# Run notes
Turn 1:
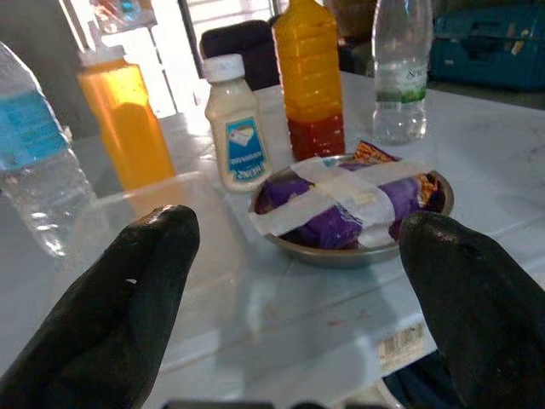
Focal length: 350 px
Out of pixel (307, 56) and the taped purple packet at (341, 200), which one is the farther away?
Pixel (307, 56) lies farther out.
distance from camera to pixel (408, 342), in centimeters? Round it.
Somewhere near 21 cm.
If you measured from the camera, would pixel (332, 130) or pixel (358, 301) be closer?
Pixel (358, 301), I think.
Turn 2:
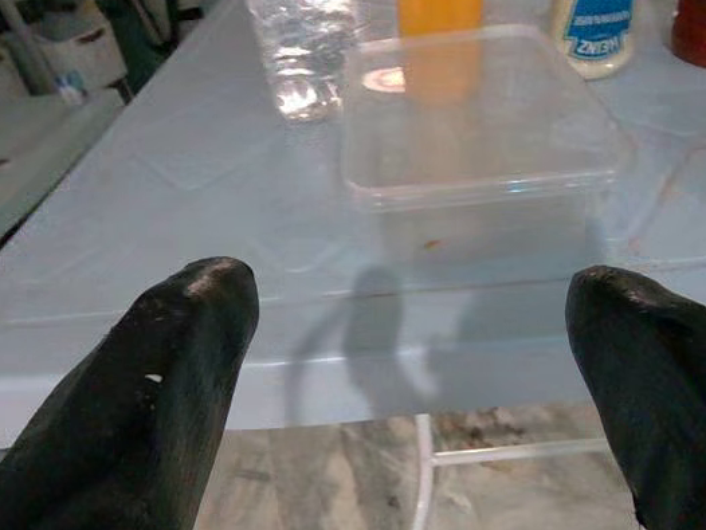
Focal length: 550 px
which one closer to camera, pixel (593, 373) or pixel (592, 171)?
Going with pixel (593, 373).
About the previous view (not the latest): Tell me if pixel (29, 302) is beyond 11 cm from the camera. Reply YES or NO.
YES
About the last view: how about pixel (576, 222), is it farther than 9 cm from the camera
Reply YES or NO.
YES
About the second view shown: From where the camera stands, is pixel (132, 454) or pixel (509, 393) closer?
pixel (132, 454)
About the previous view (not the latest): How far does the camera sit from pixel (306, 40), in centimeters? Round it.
I'd say 33 cm.
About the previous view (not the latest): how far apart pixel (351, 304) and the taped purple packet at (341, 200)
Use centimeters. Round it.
The distance is about 8 cm.
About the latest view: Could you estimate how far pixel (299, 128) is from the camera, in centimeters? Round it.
It's 35 cm away.
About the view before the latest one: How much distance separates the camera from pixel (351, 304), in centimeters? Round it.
I'd estimate 22 cm.
